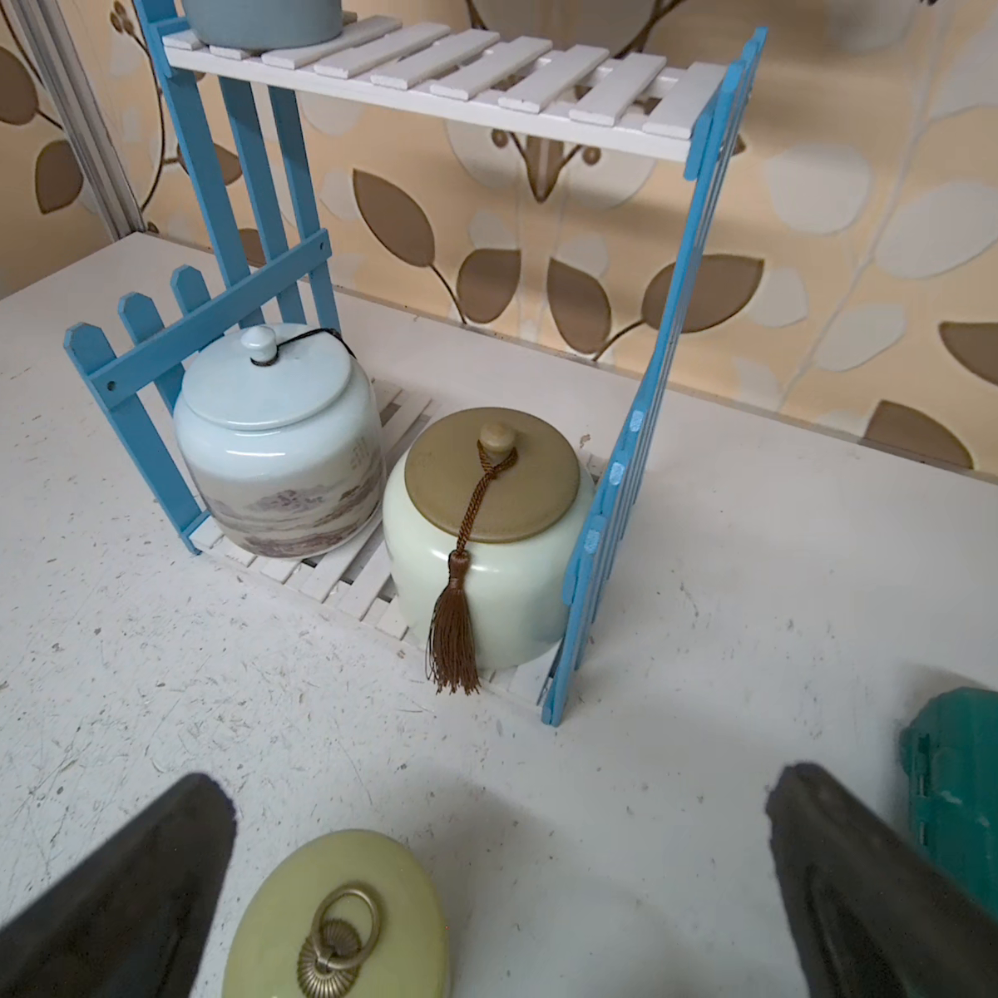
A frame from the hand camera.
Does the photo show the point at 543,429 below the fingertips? No.
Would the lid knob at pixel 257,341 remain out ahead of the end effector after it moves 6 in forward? Yes.
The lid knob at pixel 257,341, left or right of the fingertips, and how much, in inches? Left 5.4 in.
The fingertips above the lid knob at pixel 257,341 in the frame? No.
